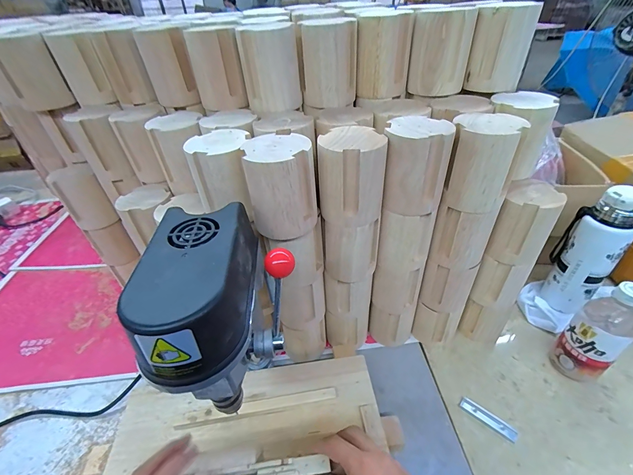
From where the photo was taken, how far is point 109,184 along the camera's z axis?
0.53m

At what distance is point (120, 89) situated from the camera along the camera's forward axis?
0.47m

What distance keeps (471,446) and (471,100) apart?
48.8 centimetres

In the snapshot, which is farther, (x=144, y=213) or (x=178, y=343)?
(x=144, y=213)

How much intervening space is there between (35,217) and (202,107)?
0.97 m

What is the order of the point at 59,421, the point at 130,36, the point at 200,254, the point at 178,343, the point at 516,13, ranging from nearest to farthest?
the point at 178,343
the point at 200,254
the point at 516,13
the point at 130,36
the point at 59,421

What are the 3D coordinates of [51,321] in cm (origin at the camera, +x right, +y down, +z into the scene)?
(-58.4, 18.6, 66.8)

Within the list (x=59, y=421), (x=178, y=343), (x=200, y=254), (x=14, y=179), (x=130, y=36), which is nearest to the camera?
(x=178, y=343)

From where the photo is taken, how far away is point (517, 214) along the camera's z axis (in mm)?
394

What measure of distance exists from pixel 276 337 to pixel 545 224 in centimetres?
37.0

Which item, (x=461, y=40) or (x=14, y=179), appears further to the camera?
(x=14, y=179)

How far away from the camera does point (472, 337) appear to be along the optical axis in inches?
21.97

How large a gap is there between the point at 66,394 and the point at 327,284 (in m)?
0.51

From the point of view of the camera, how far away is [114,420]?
1.639 ft

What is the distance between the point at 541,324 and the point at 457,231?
34.0cm

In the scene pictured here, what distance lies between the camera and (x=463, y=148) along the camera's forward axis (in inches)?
13.42

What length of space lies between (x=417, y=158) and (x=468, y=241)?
0.15 meters

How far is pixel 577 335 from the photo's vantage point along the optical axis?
459mm

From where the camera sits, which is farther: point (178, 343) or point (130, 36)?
point (130, 36)

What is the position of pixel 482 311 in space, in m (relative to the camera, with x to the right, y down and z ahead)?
(0.282, 0.126, 0.516)

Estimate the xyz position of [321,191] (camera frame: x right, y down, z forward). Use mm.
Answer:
(6, -56, 372)

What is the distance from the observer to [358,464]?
0.30 m

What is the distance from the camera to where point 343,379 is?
0.48m
